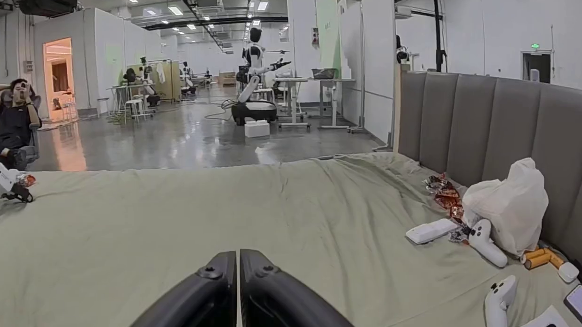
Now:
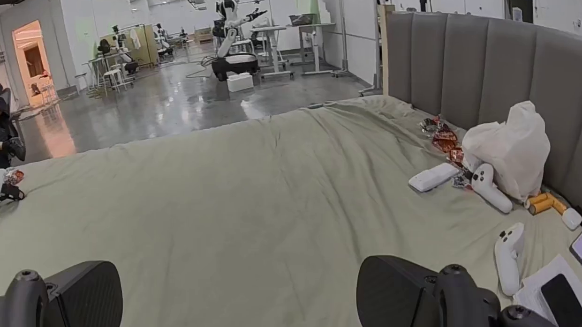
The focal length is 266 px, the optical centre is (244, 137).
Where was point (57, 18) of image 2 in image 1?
[89, 40]
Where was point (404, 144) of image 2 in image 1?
[406, 198]
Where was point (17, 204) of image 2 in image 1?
[24, 206]
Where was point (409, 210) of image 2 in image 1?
[403, 260]
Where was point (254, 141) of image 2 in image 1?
[262, 184]
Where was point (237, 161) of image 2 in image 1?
[242, 200]
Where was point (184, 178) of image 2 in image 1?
[190, 209]
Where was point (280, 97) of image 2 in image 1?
[294, 147]
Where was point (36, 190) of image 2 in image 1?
[45, 197]
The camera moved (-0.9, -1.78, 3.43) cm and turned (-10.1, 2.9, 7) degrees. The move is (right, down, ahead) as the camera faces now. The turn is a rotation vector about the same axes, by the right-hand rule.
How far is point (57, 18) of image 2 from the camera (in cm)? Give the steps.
Same point in image 1: (89, 40)
Lens distortion: too large to triangulate
Estimated depth ≈ 501.9 cm
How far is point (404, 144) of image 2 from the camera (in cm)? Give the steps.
Same point in image 1: (406, 198)
Lens distortion: too large to triangulate
Estimated depth ≈ 64.0 cm
